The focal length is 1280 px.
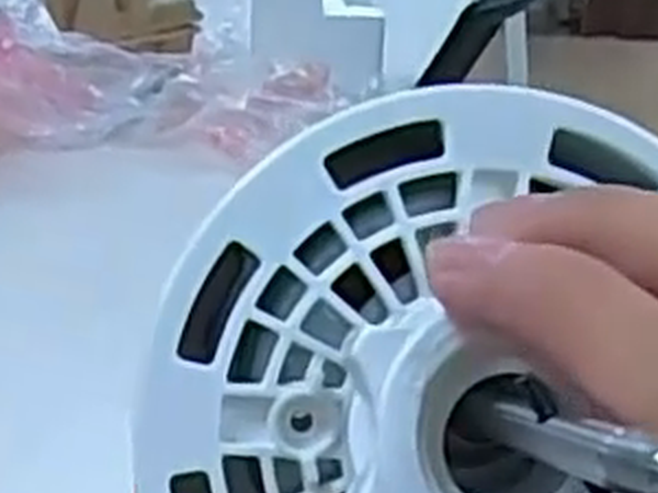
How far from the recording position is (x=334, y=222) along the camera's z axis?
217mm

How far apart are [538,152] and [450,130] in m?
0.016

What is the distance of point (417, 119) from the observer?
22.0 cm

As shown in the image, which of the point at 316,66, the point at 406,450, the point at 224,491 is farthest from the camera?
the point at 316,66

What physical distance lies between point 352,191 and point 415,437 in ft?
0.154

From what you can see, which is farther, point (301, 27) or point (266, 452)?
point (301, 27)

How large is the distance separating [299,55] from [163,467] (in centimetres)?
148.5

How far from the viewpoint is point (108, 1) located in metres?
1.625

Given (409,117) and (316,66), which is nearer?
(409,117)

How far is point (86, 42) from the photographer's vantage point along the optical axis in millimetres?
1528

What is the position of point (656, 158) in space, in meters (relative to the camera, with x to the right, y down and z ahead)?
(0.057, -0.015, 0.223)

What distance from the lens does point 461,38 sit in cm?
150.1

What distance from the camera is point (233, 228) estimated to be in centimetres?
21.4

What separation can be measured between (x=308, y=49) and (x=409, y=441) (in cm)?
151.3

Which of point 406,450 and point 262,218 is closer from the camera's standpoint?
point 406,450

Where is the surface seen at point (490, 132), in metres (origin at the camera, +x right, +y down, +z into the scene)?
(0.027, -0.019, 0.220)

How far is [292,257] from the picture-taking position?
216 mm

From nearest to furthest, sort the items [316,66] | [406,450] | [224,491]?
1. [406,450]
2. [224,491]
3. [316,66]

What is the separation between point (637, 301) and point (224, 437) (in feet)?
0.250

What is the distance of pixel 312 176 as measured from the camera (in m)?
0.216

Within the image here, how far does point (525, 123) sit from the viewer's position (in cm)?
22.0

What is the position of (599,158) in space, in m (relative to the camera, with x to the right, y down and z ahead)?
(0.047, -0.015, 0.224)
